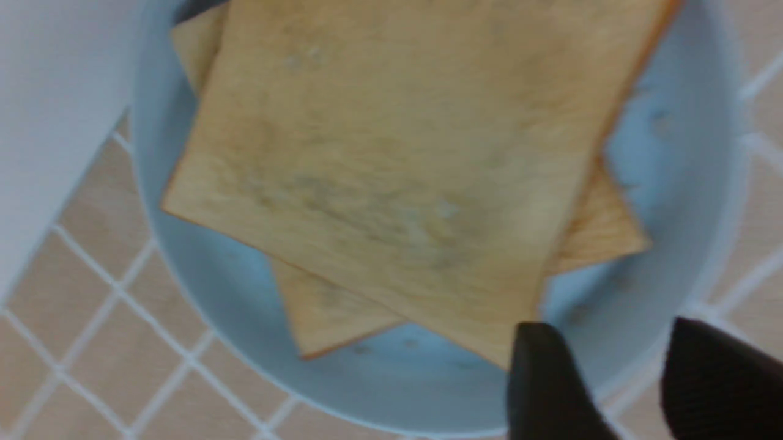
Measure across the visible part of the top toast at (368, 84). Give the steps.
True size ≈ 11.5 cm
Endpoints: (227, 21), (584, 181)
Apparent size = √((584 − 227)² + (181 − 21)²) = 391 px
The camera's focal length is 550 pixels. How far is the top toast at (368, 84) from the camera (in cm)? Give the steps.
Distance from the camera = focal length × true size ÷ apparent size = 550 × 11.5 ÷ 391 = 16.2 cm
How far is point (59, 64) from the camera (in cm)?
16.9
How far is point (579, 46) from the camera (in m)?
0.144
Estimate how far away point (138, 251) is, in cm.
21.7
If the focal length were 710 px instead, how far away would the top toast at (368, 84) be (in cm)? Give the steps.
Distance from the camera = focal length × true size ÷ apparent size = 710 × 11.5 ÷ 391 = 20.9 cm
